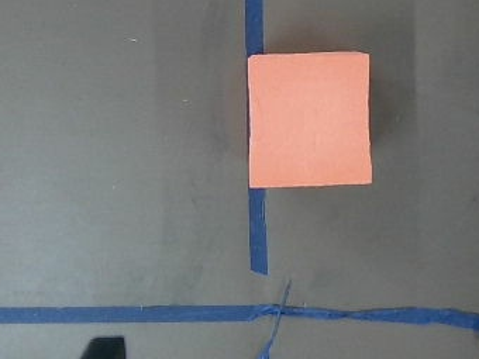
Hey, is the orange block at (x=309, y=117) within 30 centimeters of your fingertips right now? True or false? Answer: true
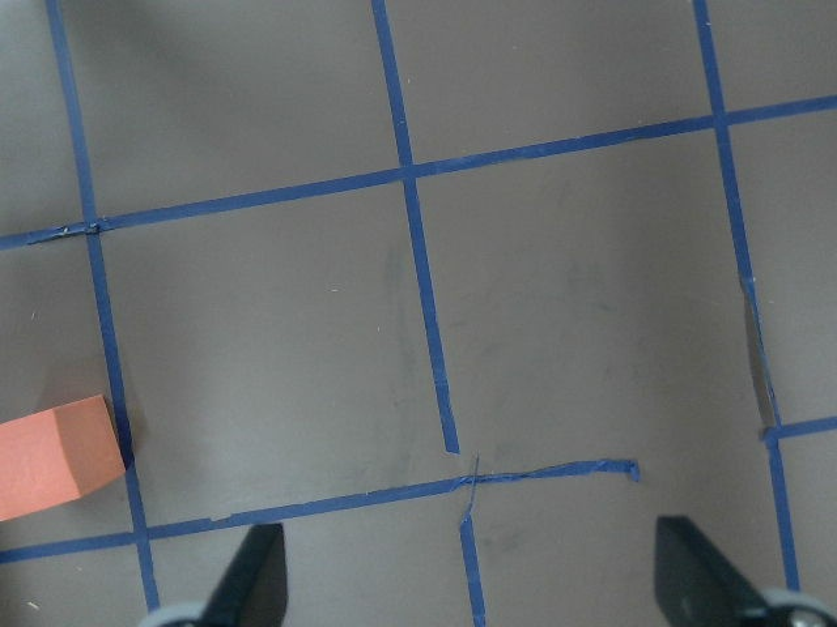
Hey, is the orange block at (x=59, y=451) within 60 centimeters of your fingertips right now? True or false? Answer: true
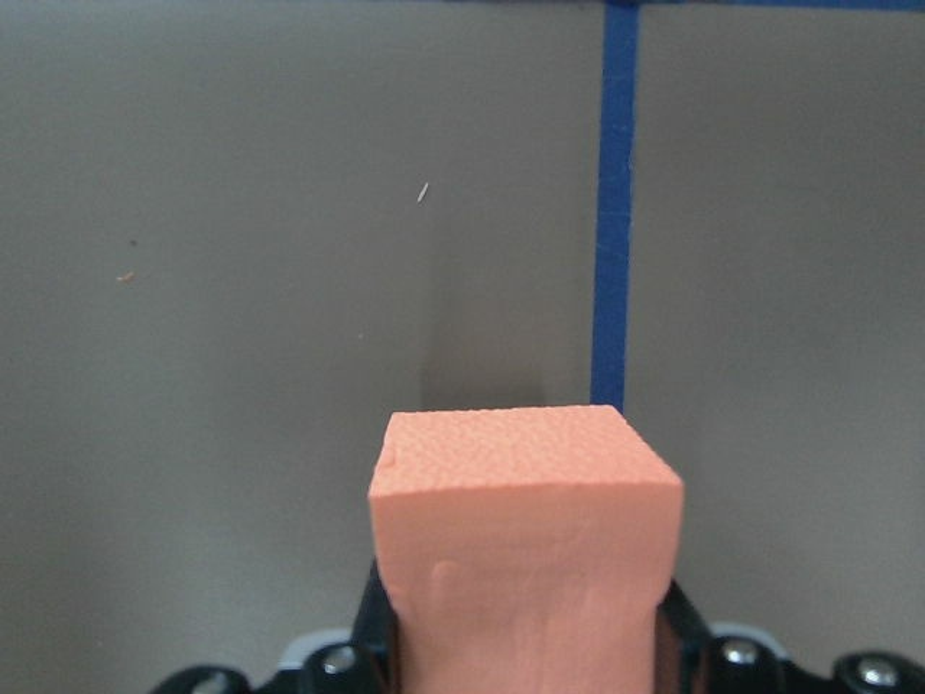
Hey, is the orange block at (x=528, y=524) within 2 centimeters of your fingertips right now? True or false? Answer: false
